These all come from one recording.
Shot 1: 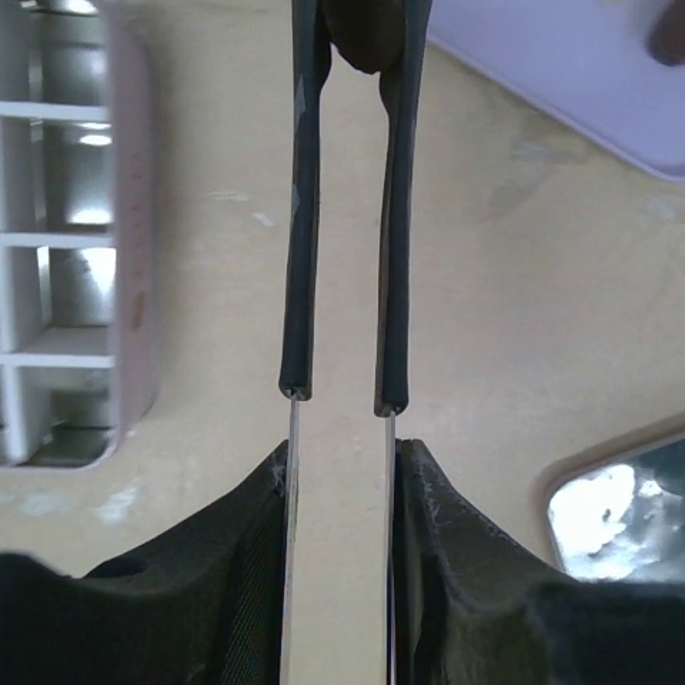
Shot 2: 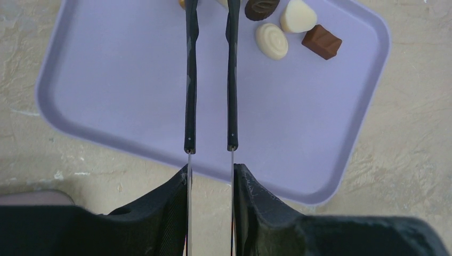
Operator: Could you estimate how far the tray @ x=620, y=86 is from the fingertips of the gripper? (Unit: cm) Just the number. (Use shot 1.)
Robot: 23.2
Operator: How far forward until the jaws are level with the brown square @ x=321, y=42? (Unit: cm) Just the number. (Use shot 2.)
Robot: 13.9
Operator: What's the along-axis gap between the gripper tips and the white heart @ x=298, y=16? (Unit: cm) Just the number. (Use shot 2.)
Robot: 14.6
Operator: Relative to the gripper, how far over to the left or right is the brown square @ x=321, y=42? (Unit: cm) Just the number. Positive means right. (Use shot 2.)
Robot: +10.1
